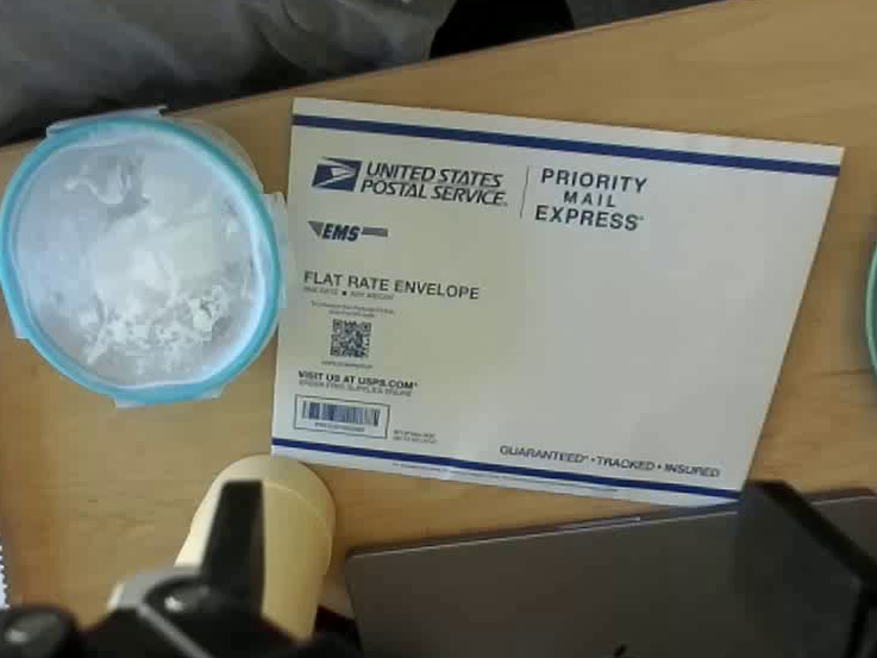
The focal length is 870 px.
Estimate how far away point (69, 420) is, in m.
0.604
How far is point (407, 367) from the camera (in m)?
0.562
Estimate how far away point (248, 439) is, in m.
0.595
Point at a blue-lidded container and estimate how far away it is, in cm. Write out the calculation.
Position in the image: (138, 236)
Edges: (124, 115), (154, 402)
Size in pixels = sqrt((154 - 124)^2 + (402 - 115)^2) = 289 px
True size ≈ 15.7 cm
Depth = focal length * true size / size in pixels = 870 * 15.7 / 289 = 47.3 cm
